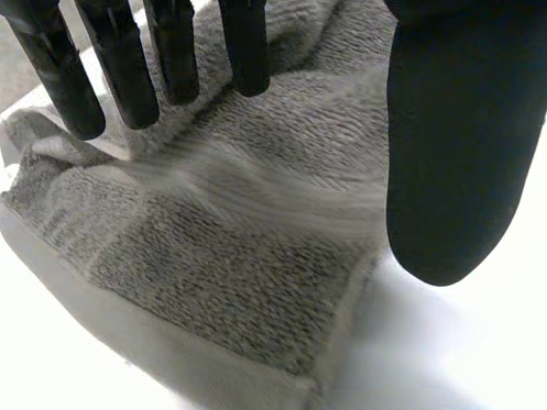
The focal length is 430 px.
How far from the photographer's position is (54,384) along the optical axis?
0.215m

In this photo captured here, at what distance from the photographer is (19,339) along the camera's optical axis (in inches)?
9.54

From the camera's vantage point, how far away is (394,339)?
174 millimetres

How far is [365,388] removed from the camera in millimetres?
165

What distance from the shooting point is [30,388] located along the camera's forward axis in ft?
0.718

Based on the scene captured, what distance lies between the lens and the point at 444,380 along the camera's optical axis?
6.34 inches

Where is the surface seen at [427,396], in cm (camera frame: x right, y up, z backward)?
(5.5, -6.9, -15.9)

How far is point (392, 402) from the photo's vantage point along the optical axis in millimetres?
160

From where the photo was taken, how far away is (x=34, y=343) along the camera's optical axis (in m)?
0.235

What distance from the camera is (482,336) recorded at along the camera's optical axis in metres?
0.168

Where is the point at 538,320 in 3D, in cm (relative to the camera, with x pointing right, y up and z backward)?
(9.8, -4.3, -16.7)
